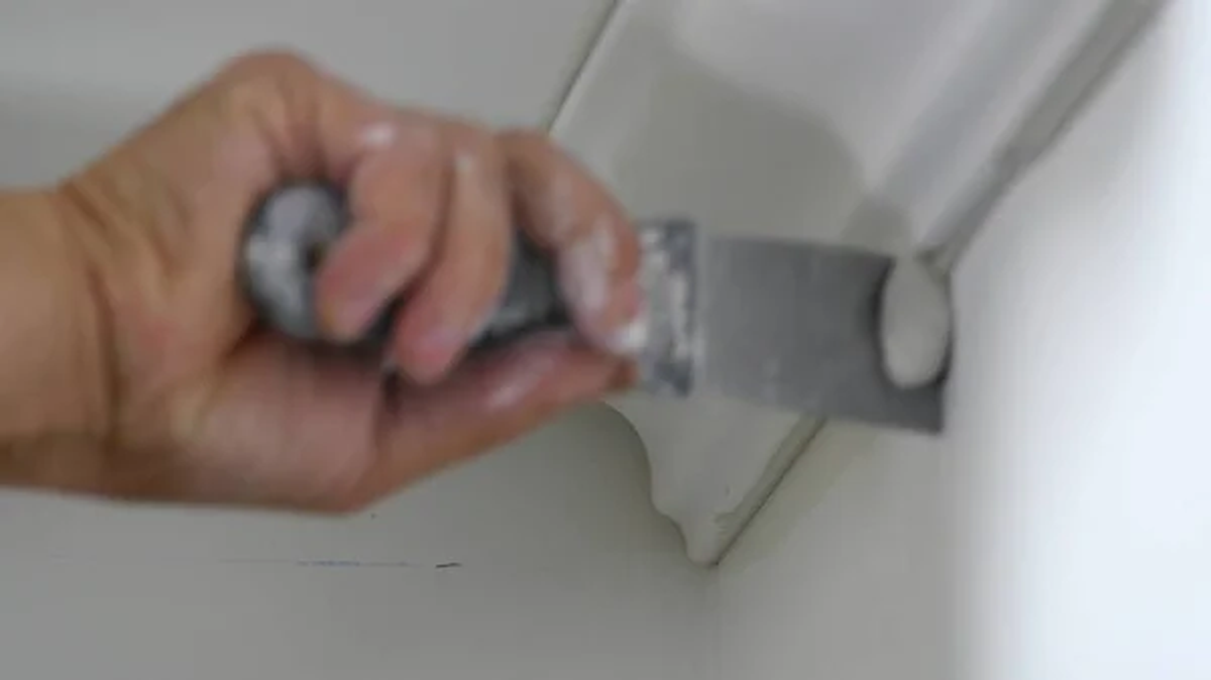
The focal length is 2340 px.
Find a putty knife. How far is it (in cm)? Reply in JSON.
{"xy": [689, 293], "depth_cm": 62.4}
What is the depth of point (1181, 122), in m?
0.54
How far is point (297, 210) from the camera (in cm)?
57.7
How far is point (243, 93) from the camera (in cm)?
58.2
